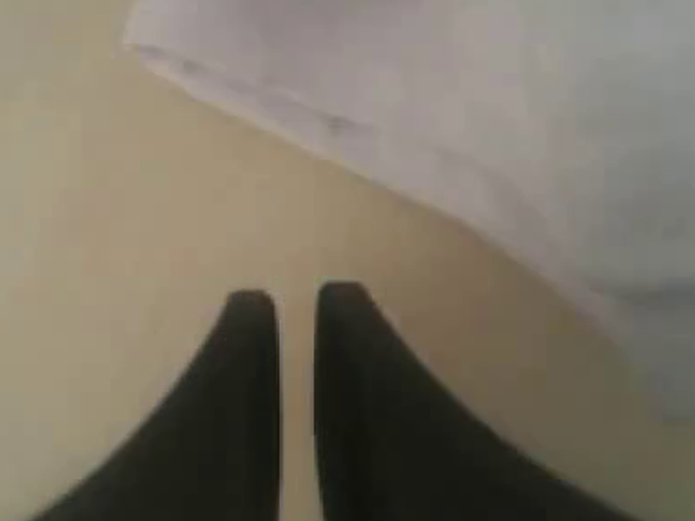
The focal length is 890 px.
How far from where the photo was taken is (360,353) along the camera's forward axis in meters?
0.097

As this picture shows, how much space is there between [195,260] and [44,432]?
0.042m

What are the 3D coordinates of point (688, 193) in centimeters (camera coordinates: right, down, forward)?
(4.7, -1.0, 12.7)

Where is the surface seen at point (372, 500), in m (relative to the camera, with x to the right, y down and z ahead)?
(0.002, 0.018, 0.070)

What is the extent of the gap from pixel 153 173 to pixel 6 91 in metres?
0.036

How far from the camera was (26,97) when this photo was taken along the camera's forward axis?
16.0 centimetres

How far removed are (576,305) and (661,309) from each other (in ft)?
0.036

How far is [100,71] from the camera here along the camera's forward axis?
15.5 centimetres

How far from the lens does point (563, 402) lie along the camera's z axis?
13.2 cm

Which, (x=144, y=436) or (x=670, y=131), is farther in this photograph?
(x=670, y=131)

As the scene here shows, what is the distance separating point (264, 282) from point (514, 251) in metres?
0.040

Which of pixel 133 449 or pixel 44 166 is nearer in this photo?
pixel 133 449

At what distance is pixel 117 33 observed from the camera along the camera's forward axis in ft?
0.506

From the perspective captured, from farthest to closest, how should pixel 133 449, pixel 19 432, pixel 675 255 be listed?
1. pixel 19 432
2. pixel 675 255
3. pixel 133 449

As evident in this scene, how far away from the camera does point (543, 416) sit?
0.133 metres

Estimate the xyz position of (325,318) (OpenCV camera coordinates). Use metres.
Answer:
(-0.003, 0.007, 0.107)

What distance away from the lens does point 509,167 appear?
0.134m

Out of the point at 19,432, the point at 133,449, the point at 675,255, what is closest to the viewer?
the point at 133,449

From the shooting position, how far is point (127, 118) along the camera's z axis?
15.4 cm

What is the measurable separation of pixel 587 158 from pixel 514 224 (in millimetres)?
14

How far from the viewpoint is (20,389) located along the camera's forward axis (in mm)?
160
